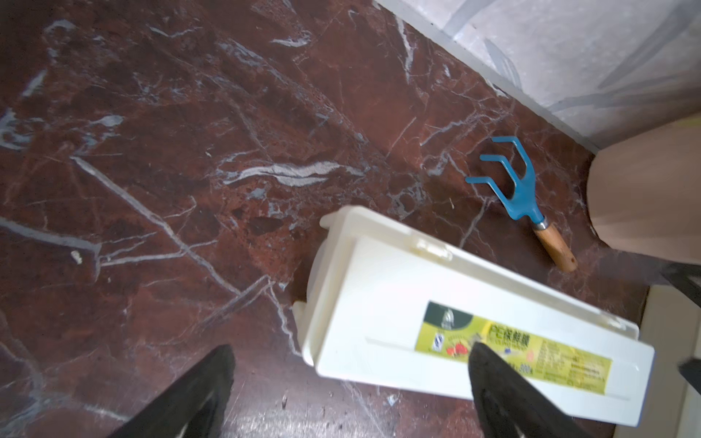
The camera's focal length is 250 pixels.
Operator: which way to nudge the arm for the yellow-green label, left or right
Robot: Right
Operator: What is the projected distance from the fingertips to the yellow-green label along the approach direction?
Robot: 6.0 cm
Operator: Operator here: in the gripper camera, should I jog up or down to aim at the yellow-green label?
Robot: Down
